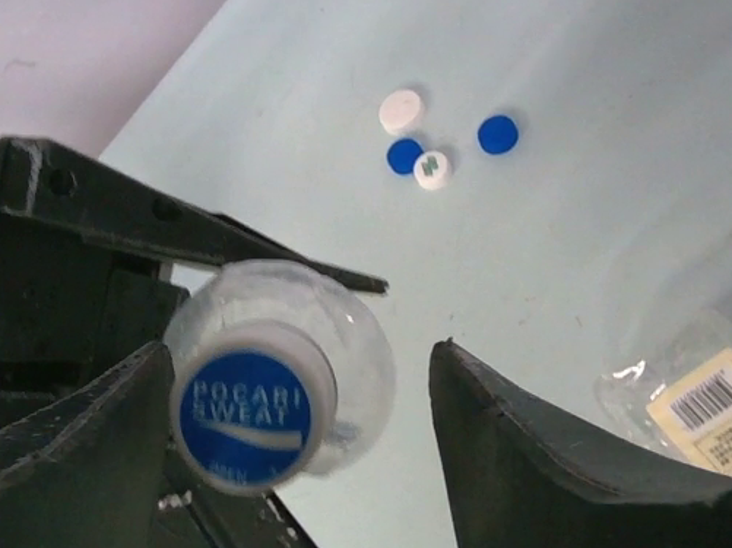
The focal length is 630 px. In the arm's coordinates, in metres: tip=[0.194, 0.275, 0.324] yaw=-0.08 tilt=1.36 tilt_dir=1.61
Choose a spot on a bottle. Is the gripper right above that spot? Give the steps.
Bottle: pixel (276, 342)
Where the gripper would land: (545, 494)
Offset right in the picture: about 0.013 m (measured parallel to the ground, though from here the point appears left of the landing spot)
Offset up in the picture: about -0.009 m (measured parallel to the ground, though from here the point appears above the landing spot)
Picture right, in the arm's axes = (cos(yaw), sin(yaw)) = (cos(-0.08), sin(-0.08)) = (0.997, -0.080)
Picture up, in the arm's axes = (-sin(yaw), cos(yaw)) = (0.080, 0.997)
Move = offset right * picture right + offset up * picture up = 0.013 * (0.997, -0.080) + (-0.009) * (0.080, 0.997) = (0.012, -0.010) m
Goal = tip + move = (0.194, 0.275) + (0.012, -0.010) = (0.206, 0.265) m
Distance to move = sqrt(0.012^2 + (-0.010)^2) = 0.016 m
Lined up (within 0.02 m)? 0.016 < 0.02, so yes
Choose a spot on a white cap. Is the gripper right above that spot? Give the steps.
White cap: pixel (256, 383)
Where the gripper would land: (545, 494)
Offset right in the picture: about 0.009 m (measured parallel to the ground, though from here the point appears left of the landing spot)
Offset up in the picture: about -0.016 m (measured parallel to the ground, though from here the point appears above the landing spot)
Picture right, in the arm's axes = (cos(yaw), sin(yaw)) = (cos(-0.08), sin(-0.08)) = (0.997, -0.080)
Picture up, in the arm's axes = (-sin(yaw), cos(yaw)) = (0.080, 0.997)
Move = offset right * picture right + offset up * picture up = 0.009 * (0.997, -0.080) + (-0.016) * (0.080, 0.997) = (0.008, -0.017) m
Goal = tip + move = (0.194, 0.275) + (0.008, -0.017) = (0.202, 0.258) m
Distance to move = sqrt(0.008^2 + (-0.017)^2) = 0.019 m
Lined up (within 0.02 m)? 0.019 < 0.02, so yes
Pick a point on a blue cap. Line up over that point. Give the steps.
Blue cap: pixel (496, 133)
Where the gripper would land: (545, 494)
Offset right in the picture: about 0.008 m (measured parallel to the ground, though from here the point appears left of the landing spot)
Offset up in the picture: about 0.271 m
Picture right, in the arm's axes = (cos(yaw), sin(yaw)) = (cos(-0.08), sin(-0.08)) = (0.997, -0.080)
Picture up, in the arm's axes = (-sin(yaw), cos(yaw)) = (0.080, 0.997)
Move = offset right * picture right + offset up * picture up = 0.008 * (0.997, -0.080) + 0.271 * (0.080, 0.997) = (0.030, 0.270) m
Goal = tip + move = (0.194, 0.275) + (0.030, 0.270) = (0.224, 0.545) m
Distance to move = sqrt(0.030^2 + 0.270^2) = 0.272 m
Lined up already (within 0.02 m)? 0.272 >= 0.02, so no
